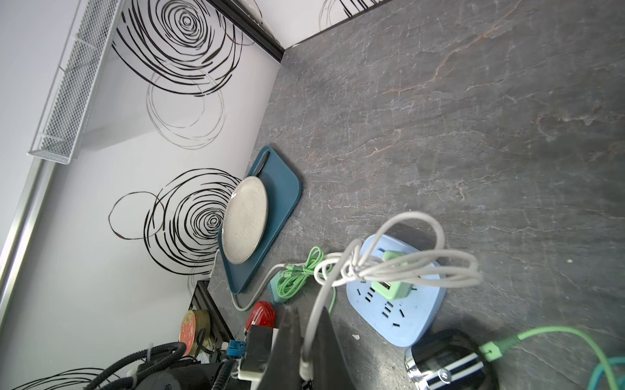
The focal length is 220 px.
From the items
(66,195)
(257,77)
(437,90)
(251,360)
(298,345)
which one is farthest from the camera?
(257,77)

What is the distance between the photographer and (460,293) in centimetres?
23.0

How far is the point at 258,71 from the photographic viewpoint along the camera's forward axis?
27.06 inches

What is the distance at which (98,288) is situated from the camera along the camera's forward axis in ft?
1.773

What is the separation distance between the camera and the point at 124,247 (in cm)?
56.0

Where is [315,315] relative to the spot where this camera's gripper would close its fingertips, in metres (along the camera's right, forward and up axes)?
(0.003, -0.010, 0.006)

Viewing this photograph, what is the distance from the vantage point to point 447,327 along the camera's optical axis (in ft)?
0.757

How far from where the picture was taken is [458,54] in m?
0.291

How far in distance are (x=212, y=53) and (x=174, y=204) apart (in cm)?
40.5

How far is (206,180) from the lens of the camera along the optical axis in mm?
654

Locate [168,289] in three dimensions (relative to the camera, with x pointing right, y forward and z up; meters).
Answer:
(-0.405, 0.644, -0.263)

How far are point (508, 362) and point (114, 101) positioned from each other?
76.4cm

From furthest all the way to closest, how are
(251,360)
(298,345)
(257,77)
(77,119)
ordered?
1. (257,77)
2. (77,119)
3. (251,360)
4. (298,345)

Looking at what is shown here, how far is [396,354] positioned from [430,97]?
1.027 feet

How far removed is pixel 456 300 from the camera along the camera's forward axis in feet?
0.758

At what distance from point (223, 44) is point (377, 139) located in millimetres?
535

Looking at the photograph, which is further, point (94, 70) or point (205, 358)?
point (205, 358)

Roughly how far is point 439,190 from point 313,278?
22.8 centimetres

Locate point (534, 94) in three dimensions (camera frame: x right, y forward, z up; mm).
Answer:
(237, 226, 96)

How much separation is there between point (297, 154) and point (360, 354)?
1.172 feet

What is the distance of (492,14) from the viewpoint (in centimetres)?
27.3

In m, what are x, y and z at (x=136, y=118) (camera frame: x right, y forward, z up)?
(-0.407, 0.527, 0.171)

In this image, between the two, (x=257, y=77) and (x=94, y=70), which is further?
(x=257, y=77)

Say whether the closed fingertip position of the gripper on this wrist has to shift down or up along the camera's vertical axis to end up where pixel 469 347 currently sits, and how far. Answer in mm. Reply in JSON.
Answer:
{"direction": "down", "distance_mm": 78}

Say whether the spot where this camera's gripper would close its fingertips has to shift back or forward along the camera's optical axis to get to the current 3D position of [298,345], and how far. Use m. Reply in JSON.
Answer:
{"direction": "back", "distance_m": 0.024}

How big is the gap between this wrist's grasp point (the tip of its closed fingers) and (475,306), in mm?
218

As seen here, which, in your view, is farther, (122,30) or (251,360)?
(122,30)
